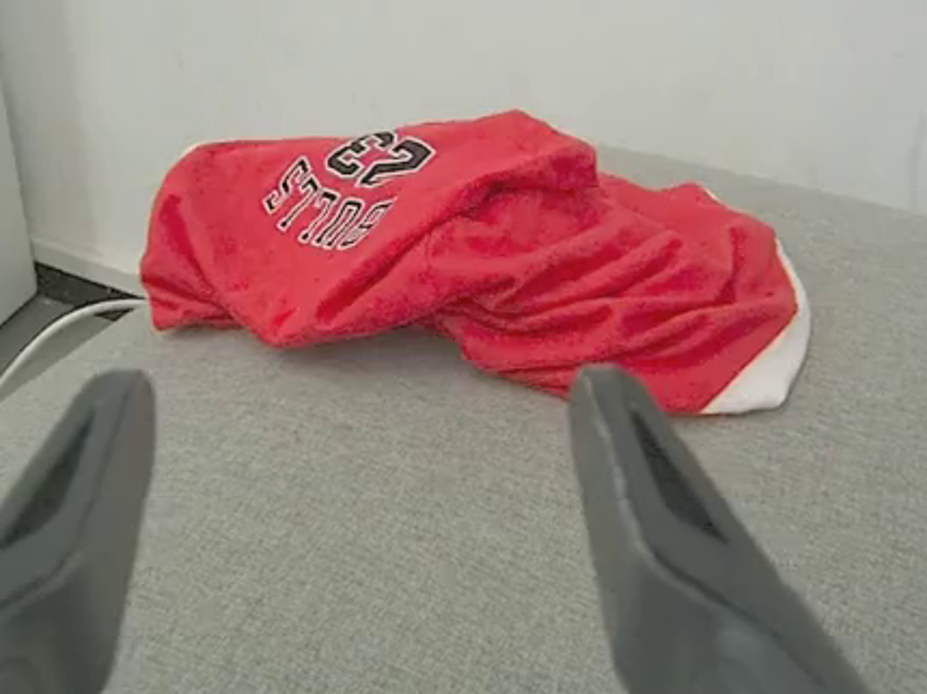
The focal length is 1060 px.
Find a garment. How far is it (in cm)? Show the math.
Location: (451, 227)
Endpoints: (160, 191), (800, 294)
Apparent size = √((800 - 160)² + (294 - 191)²) = 648 px
Physical size ≈ 25.5 cm
Depth = focal length · physical size / apparent size = 1060 · 25.5 / 648 = 41.7 cm
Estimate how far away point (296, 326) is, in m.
0.388
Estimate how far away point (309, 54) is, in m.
0.880
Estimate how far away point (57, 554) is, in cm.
8.1
